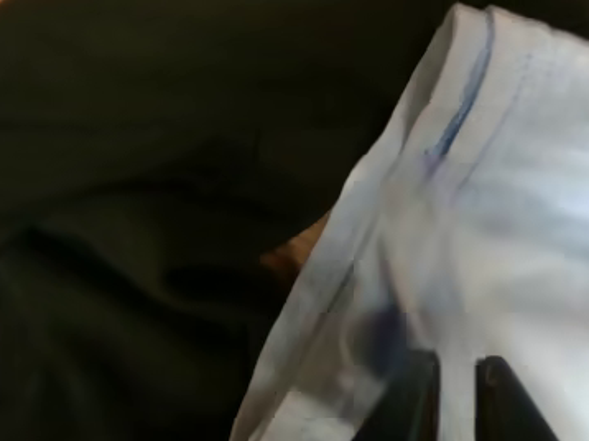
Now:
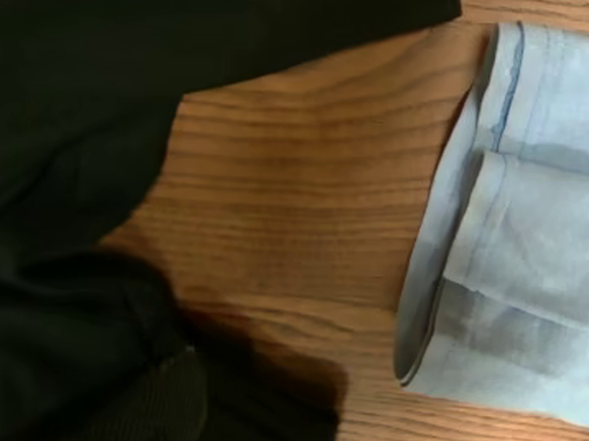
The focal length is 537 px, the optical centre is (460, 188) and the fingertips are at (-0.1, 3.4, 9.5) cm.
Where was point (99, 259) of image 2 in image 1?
[243, 279]
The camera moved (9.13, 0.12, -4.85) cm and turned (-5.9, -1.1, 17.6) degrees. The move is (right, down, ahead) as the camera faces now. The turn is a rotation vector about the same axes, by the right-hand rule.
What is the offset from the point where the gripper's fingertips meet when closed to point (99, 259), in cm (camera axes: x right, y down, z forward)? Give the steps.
In image 1: (243, 279)
Lens distortion: small
Without the rotation = (243, 279) rotated by (5.9, 1.1, -17.6) degrees = (287, 281)
Shift in x = 287 - 99 = 188 px
Pixels from centre = 287 - 460 = -173 px
Depth = (focal length × move right - pixels from centre × move ahead) / shift = (537 × 9.13 - (-173) × (-4.85)) / 188 = (4902.81 - 839.05) / 188 = 4063.76 / 188 = 21.6 cm
Right of the camera ≈ -14.7 cm
Down from the camera ≈ 2.9 cm
From the fingertips = (right, down, depth) - fingertips = (-14.7, 2.9, 21.6) - (-0.1, 3.4, 9.5) = (-14.6, -0.5, 12.1) cm
Between the fingers? no
